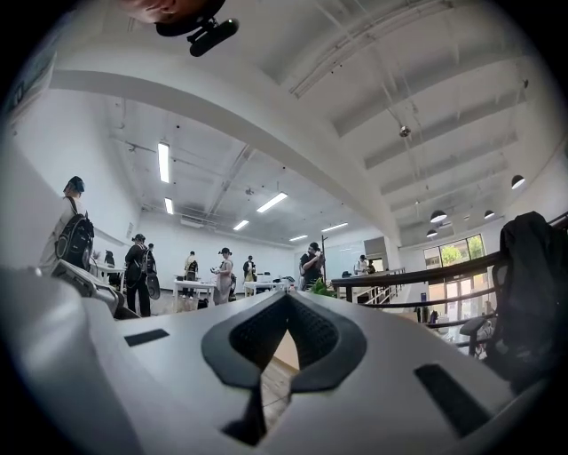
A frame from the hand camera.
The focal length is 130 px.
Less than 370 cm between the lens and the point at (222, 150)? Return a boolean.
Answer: true
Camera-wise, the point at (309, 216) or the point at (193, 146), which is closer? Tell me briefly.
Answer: The point at (193, 146) is closer.
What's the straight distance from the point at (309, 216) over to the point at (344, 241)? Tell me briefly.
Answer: I get 186 cm.
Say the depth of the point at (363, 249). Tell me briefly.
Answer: I'd estimate 478 cm.
